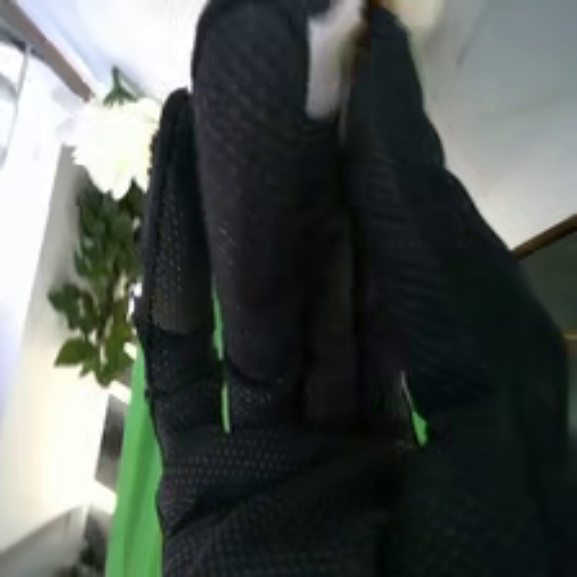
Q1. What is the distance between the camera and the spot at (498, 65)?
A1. Approximately 0.090 m

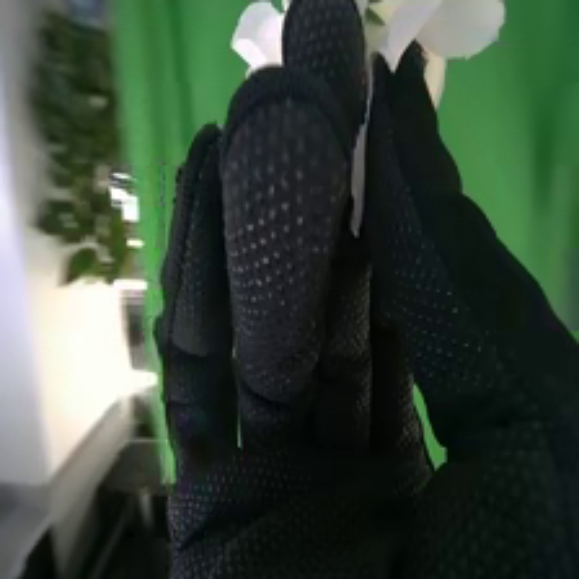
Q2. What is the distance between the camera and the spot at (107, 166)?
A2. Approximately 2.659 m

